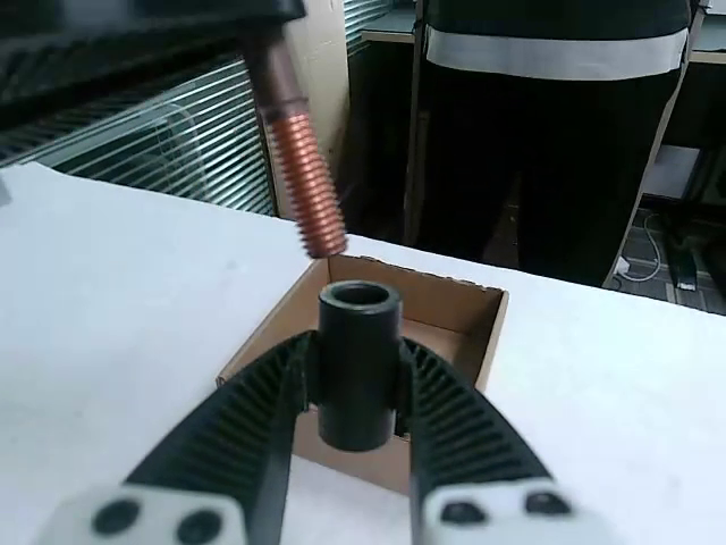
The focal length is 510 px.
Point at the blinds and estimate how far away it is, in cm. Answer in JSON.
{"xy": [210, 125], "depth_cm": 104.0}
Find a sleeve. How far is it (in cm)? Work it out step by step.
Position in the image: (360, 363)
Endpoints: (356, 453), (366, 281)
Size in the image = sqrt((366 - 356)^2 + (453 - 281)^2) = 172 px
Real size ≈ 4.5 cm
Distance from the camera = focal length * real size / size in the image = 510 * 4.5 / 172 = 13.3 cm
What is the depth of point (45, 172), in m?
0.644
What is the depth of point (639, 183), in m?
0.778
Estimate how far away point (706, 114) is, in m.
1.444
